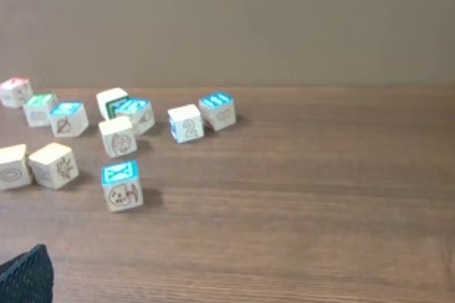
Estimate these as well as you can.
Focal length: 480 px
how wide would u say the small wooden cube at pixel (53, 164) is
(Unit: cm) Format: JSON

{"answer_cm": 4.2}

